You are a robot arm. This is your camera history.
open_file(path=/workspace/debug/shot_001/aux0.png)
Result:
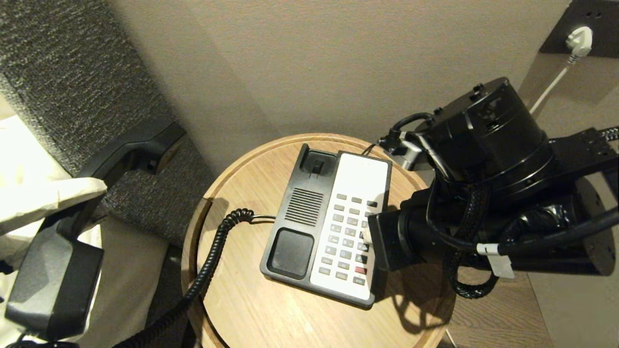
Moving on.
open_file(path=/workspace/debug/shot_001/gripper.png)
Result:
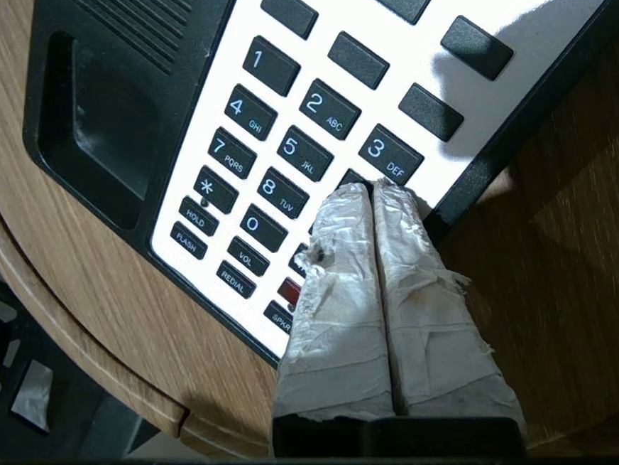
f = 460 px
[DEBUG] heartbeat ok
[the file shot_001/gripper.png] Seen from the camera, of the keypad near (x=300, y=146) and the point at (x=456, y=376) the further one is the keypad near (x=300, y=146).
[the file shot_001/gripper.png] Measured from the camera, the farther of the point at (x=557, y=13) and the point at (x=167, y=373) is the point at (x=167, y=373).
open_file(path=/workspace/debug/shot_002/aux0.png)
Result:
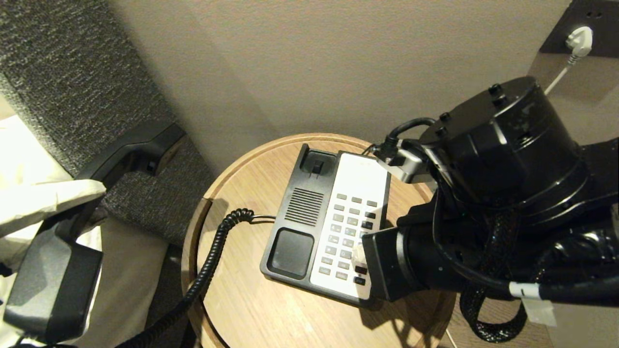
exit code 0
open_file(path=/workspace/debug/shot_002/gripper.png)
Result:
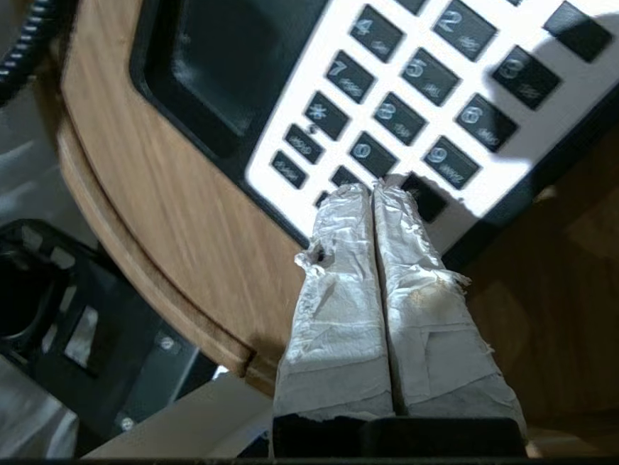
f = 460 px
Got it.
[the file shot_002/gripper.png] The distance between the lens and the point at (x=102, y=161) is 0.260 metres.
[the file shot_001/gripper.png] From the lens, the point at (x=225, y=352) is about 0.216 metres away.
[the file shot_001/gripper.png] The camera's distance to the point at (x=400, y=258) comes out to 0.097 metres.
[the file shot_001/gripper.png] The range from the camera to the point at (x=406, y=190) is 0.114 metres.
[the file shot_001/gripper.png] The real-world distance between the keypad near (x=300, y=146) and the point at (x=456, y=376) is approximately 0.072 metres.
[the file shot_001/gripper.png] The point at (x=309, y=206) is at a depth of 0.131 metres.
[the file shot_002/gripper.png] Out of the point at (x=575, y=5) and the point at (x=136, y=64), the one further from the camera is the point at (x=136, y=64).
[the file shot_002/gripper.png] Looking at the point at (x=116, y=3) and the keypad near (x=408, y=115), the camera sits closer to the keypad near (x=408, y=115).
